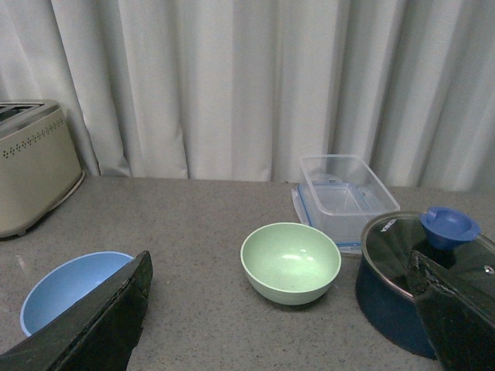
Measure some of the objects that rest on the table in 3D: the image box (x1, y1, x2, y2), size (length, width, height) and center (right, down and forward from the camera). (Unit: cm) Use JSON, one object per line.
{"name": "green bowl", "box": [241, 223, 341, 305], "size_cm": [13.0, 12.9, 5.8], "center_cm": [5.6, 11.8, 42.7]}

